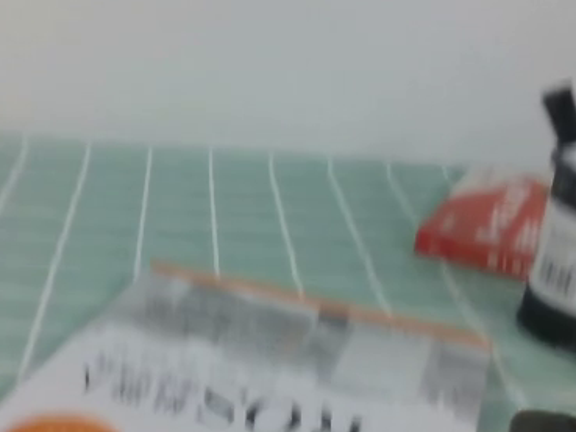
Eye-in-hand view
The camera's distance to the spot at pixel (531, 367) comes out to 20.0in.
The distance separating the spot at pixel (284, 49) and the spot at pixel (467, 161) is roughly 7.3in.
From where the picture was taken, the spot at pixel (284, 49) is about 30.2in away.
From where the picture was taken, the spot at pixel (467, 161) is about 32.3in away.
Of the pair the spot at pixel (231, 38) and the spot at pixel (124, 216), the one farther out is the spot at pixel (231, 38).
